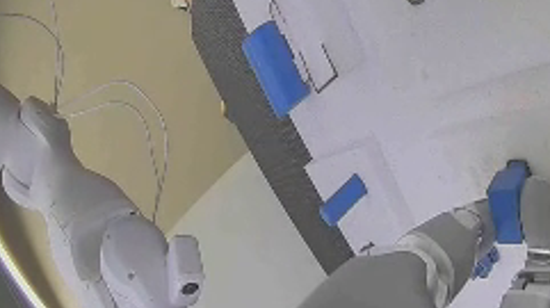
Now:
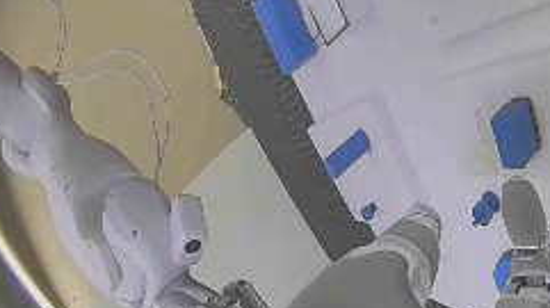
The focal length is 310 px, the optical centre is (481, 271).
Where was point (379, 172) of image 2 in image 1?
[377, 216]
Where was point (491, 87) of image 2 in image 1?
[487, 147]
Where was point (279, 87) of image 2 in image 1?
[276, 121]
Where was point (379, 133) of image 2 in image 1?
[375, 179]
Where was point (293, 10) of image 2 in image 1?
[284, 52]
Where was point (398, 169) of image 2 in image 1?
[395, 216]
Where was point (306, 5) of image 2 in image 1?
[297, 49]
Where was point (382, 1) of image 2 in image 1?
[371, 49]
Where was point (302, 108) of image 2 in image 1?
[299, 144]
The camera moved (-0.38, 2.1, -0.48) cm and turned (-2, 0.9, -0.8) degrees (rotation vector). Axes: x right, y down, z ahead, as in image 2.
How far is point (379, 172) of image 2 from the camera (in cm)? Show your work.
Same point in image 1: (377, 216)
Lens distortion: too large to triangulate
Depth ≈ 25.0 cm
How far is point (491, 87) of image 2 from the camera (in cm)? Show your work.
Same point in image 1: (487, 147)
Lens distortion: too large to triangulate
Depth ≈ 14.1 cm
